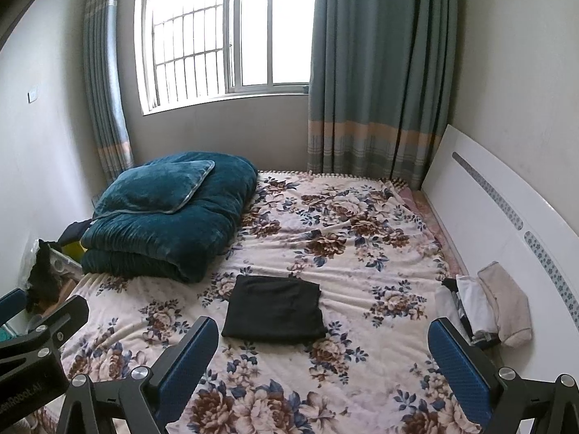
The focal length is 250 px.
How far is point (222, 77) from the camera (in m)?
1.439
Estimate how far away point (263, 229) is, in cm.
109.4
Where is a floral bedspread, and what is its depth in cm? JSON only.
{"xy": [352, 414], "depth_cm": 56.0}
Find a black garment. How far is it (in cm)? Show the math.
Pixel: (268, 309)
Edges: (228, 306), (321, 312)
Apparent size = sqrt((321 - 228)^2 + (312 - 306)^2) = 93 px
Real size ≈ 30.3 cm
Distance = focal length * real size / apparent size = 250 * 30.3 / 93 = 81.5 cm
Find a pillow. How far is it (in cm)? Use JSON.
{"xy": [148, 189], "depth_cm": 90.9}
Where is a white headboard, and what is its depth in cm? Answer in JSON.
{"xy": [493, 217], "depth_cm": 85.7}
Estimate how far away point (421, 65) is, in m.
1.102
